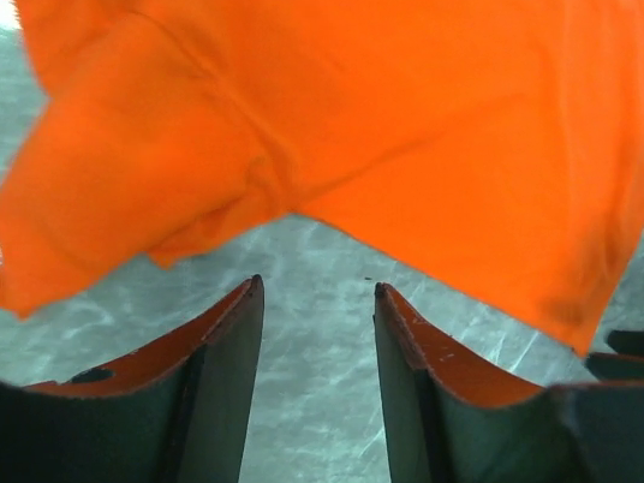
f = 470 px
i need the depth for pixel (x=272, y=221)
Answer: 29.0 cm
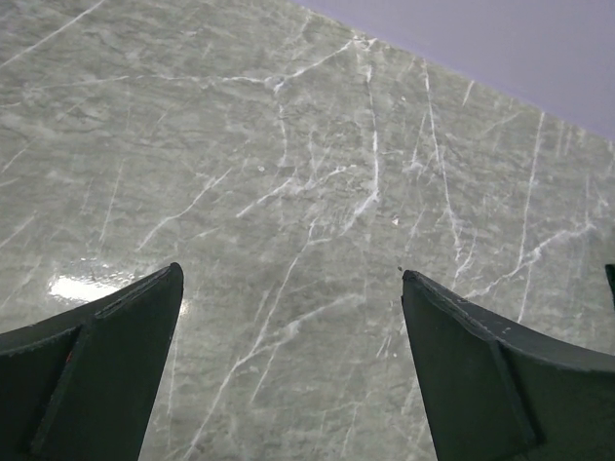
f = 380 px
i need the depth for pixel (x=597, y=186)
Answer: 63.9 cm
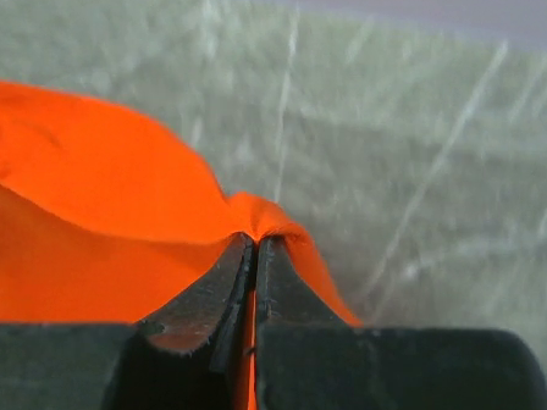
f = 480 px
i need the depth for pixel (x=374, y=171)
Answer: 51.5 cm
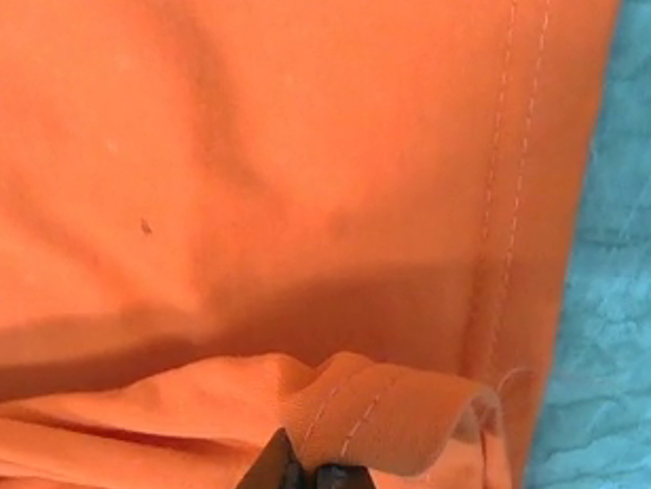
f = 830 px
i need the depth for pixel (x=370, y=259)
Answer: 17.5 cm
